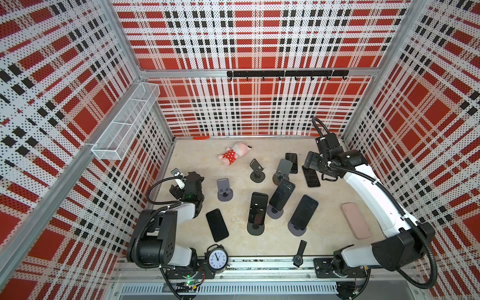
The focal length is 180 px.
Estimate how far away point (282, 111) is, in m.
1.148
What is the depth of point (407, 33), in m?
0.769
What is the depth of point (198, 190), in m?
0.745
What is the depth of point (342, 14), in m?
0.742
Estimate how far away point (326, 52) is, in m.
0.858
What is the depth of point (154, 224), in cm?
50.0
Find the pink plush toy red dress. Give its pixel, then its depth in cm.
(240, 149), 108.1 cm
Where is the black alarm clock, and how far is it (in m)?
(216, 255), 0.753 m
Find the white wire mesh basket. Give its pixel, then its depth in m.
(113, 146), 0.687 m
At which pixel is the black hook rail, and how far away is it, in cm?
(263, 74), 90.1 cm
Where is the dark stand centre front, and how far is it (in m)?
(253, 229), 0.854 m
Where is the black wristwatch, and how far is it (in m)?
(297, 260), 0.765 m
